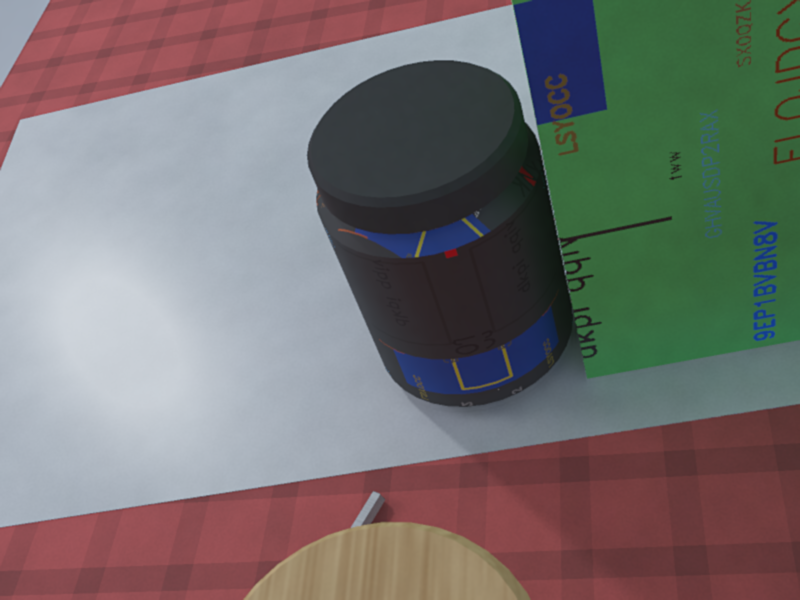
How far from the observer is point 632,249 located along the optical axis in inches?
11.97

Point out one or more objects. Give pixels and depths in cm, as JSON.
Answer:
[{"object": "jar", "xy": [444, 230], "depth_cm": 29.2}]

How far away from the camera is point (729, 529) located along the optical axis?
30.2cm

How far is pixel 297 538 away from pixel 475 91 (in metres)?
0.159

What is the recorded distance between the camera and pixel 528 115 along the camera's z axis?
45.5 centimetres

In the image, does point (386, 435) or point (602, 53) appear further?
point (386, 435)

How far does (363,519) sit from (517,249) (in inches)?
4.08

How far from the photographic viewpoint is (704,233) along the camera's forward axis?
30.0 centimetres

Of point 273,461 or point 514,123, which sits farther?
point 273,461

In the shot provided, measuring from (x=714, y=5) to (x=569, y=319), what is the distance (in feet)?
0.451

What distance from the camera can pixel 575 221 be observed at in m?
0.295

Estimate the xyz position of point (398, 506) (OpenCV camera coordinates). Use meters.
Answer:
(-0.001, 0.069, 0.337)

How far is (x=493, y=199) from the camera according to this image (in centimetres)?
29.1

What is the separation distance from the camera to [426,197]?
11.09 inches

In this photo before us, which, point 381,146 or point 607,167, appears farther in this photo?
point 381,146

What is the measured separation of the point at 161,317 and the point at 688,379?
0.219 m

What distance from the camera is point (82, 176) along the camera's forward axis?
0.514 meters

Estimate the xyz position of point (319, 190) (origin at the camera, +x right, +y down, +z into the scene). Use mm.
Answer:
(-24, -33, 303)
